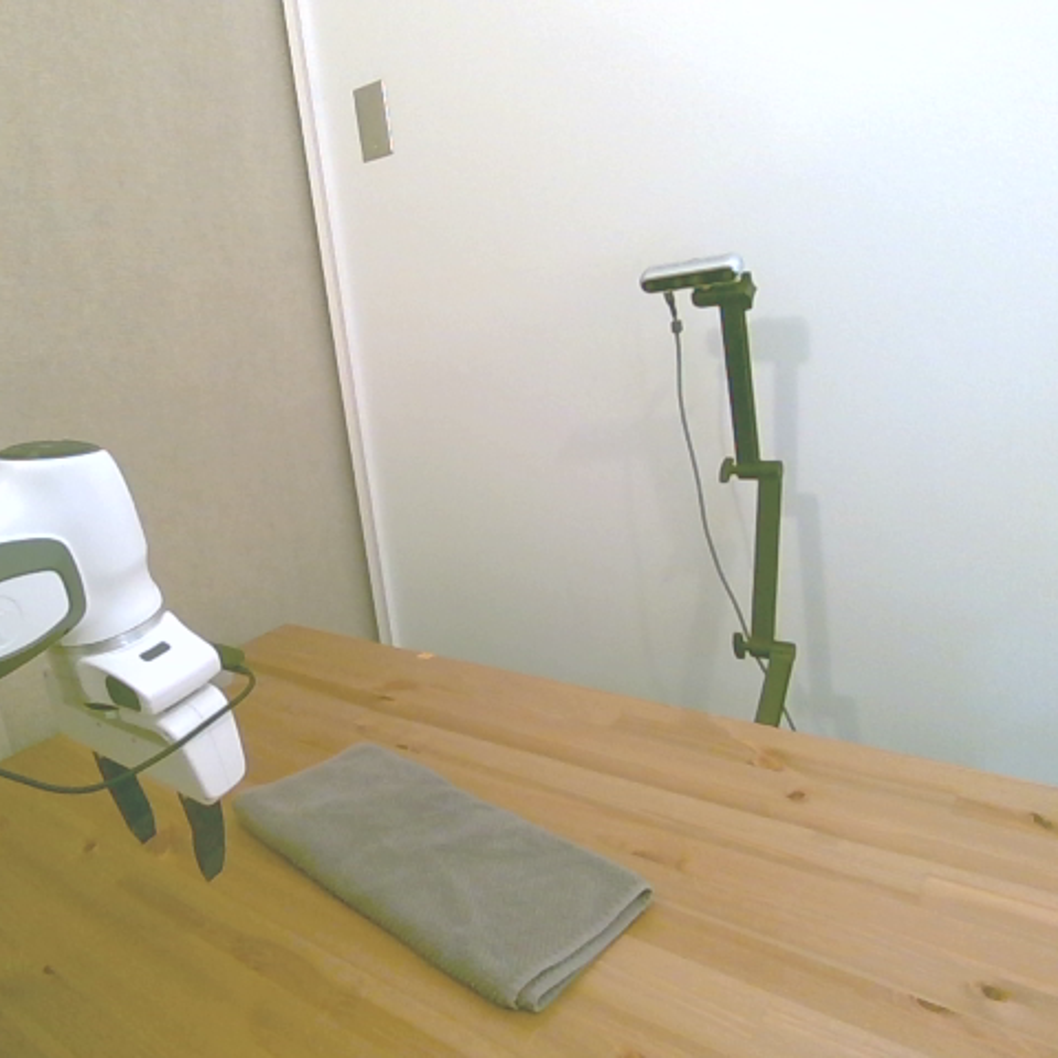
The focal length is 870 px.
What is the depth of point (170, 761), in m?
0.62
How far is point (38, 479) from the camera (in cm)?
55.2
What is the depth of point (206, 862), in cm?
66.7
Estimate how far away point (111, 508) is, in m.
0.58
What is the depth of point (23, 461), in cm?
55.5
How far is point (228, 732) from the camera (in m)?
0.61
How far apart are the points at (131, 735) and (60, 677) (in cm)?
6.7
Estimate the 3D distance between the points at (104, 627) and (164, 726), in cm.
7.9
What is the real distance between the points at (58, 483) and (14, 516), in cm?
3.4
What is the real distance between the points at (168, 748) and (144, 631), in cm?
8.4
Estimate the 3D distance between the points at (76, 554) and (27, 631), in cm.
5.6
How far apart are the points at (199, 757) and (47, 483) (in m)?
0.21
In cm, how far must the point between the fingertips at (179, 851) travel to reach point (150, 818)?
4.3
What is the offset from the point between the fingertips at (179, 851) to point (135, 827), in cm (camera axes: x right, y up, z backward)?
-4.0, 1.6, -1.2
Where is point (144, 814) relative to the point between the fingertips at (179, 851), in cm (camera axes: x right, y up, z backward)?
-3.4, 2.5, -1.7
